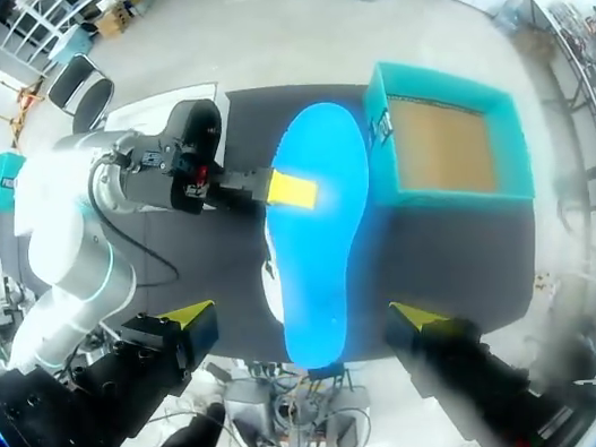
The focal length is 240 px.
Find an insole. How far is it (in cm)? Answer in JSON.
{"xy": [320, 149], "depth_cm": 20.7}
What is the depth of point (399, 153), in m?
0.534
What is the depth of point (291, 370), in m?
1.131
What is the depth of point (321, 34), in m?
1.383
